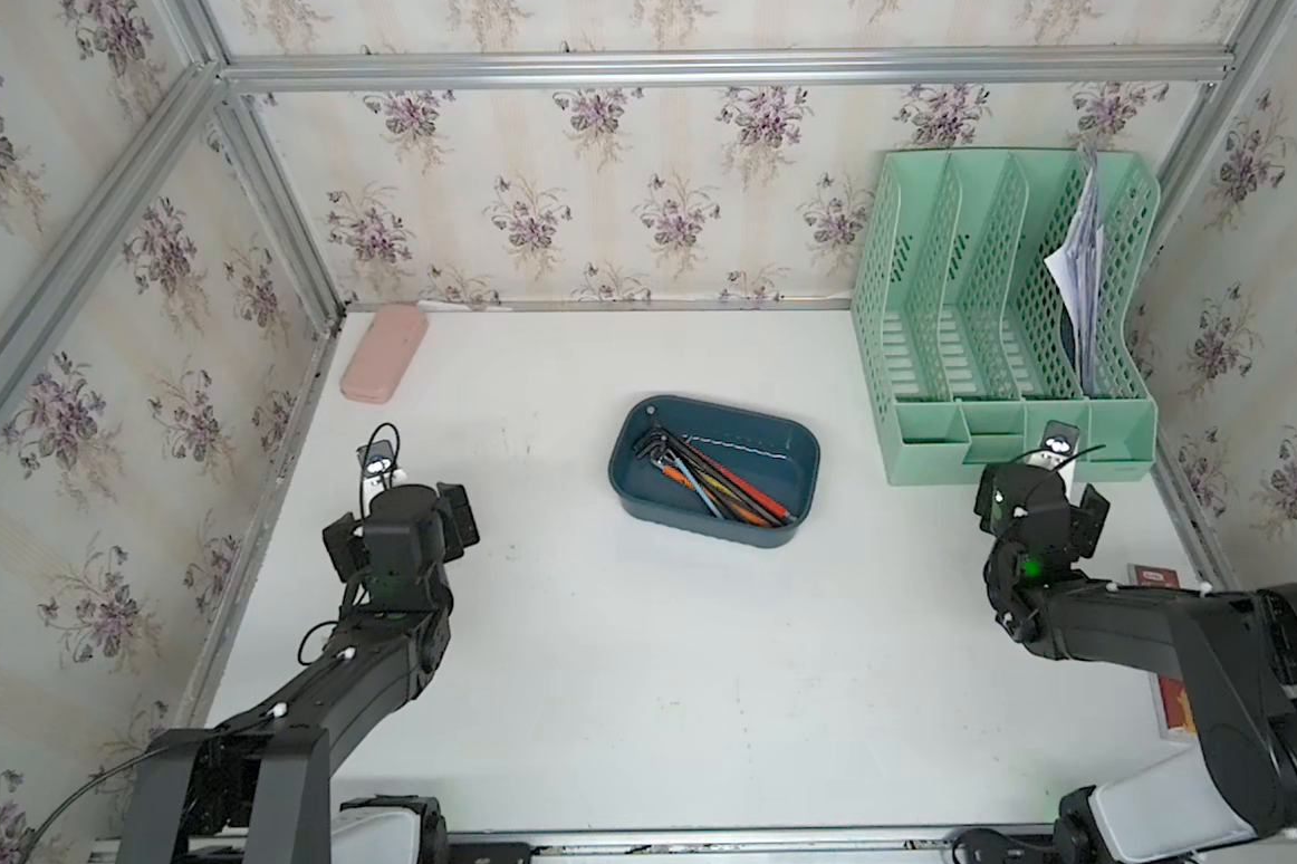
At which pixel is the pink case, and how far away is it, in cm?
(393, 336), 115.7 cm
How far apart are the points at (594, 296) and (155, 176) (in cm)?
59.3
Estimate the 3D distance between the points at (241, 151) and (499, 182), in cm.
31.6
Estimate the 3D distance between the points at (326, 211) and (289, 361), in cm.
22.0
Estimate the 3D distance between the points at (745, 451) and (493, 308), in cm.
47.2
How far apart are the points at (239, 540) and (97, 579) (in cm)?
24.0
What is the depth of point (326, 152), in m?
1.069
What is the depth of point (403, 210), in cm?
114.0
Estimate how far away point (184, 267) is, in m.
0.935
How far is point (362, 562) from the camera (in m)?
0.799
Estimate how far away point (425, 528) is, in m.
0.700
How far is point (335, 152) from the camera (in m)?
1.071
